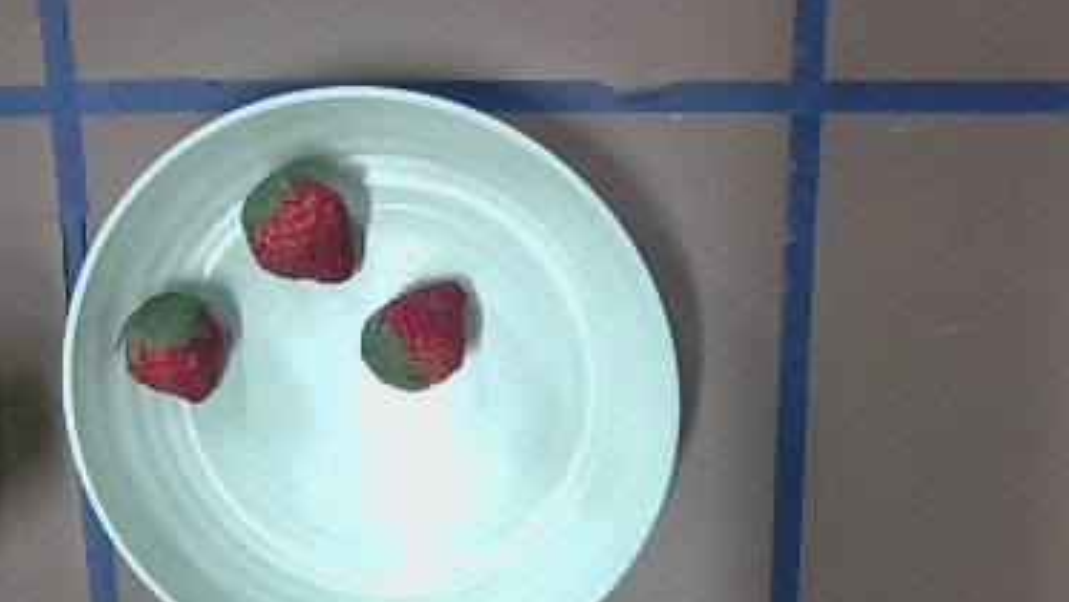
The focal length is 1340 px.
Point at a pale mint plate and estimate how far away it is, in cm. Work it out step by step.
Pixel: (534, 571)
Edge pixels: (80, 270), (663, 503)
Apparent span = sqrt((663 - 80)^2 + (503 - 270)^2) = 628 px
Real span ≈ 19.8 cm
Depth = focal length * real span / apparent span = 1340 * 19.8 / 628 = 42.2 cm
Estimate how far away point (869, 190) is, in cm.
42.6
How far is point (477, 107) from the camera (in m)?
0.428
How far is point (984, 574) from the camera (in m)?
0.455
